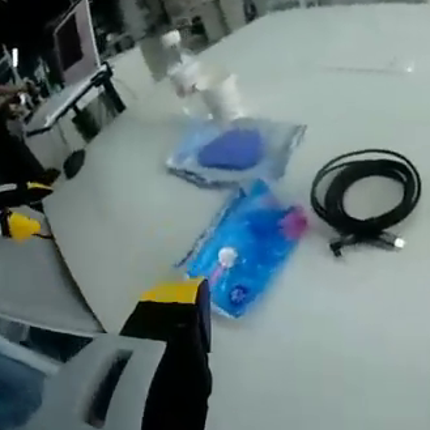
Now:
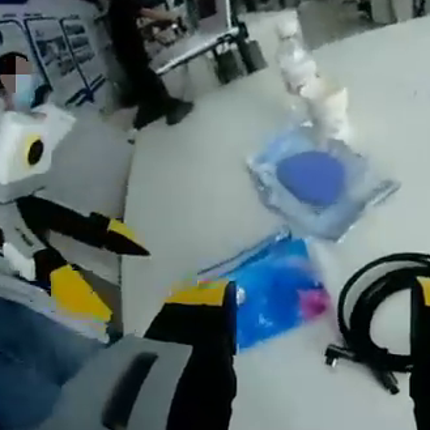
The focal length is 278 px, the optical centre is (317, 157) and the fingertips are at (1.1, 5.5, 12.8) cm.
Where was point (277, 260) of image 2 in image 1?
[246, 208]
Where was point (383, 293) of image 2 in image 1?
[341, 188]
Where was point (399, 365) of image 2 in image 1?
[385, 223]
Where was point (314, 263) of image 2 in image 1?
[277, 194]
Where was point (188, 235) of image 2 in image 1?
[142, 247]
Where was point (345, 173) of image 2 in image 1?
[260, 133]
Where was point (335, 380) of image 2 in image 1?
[345, 265]
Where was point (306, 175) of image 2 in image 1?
[228, 149]
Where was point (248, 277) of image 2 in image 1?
[230, 236]
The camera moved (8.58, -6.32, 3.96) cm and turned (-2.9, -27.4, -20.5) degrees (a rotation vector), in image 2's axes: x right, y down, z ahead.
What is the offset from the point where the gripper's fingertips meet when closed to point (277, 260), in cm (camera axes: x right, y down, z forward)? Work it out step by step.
Same point in image 1: (246, 208)
Lens distortion: small
Without the rotation = (246, 208) rotated by (2.9, 27.4, 20.5) degrees = (368, 189)
Shift in x = 368 − 277 = 91 px
Pixels from centre = 368 − 317 = 51 px
Depth = (focal length × move right − pixels from centre × move ahead) / shift = (278 × 8.58 − 51 × 3.96) / 91 = (2385.24 − 201.96) / 91 = 2183.28 / 91 = 24.0 cm
Right of the camera ≈ -3.7 cm
Down from the camera ≈ 9.5 cm
Offset = (right, down, depth) − fingertips = (-3.7, 9.5, 24.0) − (1.1, 5.5, 12.8) = (-4.8, 4.0, 11.2) cm
Would closing now pinch that exact spot? no
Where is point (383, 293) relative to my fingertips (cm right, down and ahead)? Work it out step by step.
Same point in image 1: (341, 188)
Lens distortion: too large to triangulate
Depth by eye ≈ 21.1 cm
Right of the camera ≈ 5.6 cm
Down from the camera ≈ 11.6 cm
Offset = (right, down, depth) − fingertips = (5.6, 11.6, 21.1) − (1.1, 5.5, 12.8) = (4.5, 6.1, 8.3) cm
Would closing now pinch that exact spot? no
